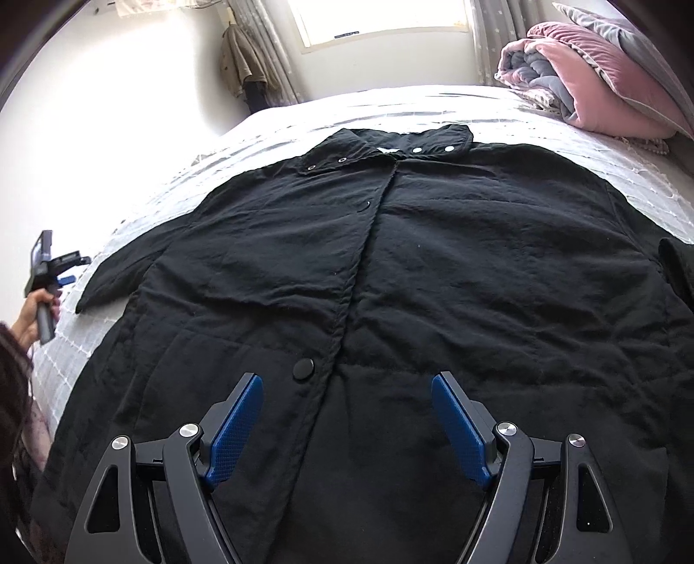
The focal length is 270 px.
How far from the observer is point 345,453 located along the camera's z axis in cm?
11.6

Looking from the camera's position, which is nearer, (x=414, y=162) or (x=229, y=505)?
(x=229, y=505)

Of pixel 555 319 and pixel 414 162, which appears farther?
pixel 414 162

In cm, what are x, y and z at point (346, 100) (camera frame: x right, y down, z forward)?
(0.3, -82.9, 85.8)

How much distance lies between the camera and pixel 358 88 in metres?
1.78

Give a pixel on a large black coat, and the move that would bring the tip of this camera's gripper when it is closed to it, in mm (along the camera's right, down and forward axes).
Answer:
(390, 269), offset (30, -61, 54)

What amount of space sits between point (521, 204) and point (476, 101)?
0.71 metres

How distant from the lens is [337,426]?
12.6cm

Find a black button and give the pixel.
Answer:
[303, 369]

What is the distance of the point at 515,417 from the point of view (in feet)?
0.34

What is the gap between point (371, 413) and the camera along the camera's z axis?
12.7 centimetres

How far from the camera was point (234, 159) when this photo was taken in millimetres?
610

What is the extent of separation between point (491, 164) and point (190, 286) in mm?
349

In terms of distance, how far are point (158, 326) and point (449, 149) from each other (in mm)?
372

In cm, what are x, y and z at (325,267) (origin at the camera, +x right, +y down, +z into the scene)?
(-1.5, -2.7, 19.9)

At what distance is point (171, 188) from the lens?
0.67 metres

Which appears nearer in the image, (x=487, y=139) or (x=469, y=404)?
(x=469, y=404)

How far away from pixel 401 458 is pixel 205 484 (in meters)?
0.09

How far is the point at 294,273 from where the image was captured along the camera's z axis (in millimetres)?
203

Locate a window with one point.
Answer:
(381, 17)
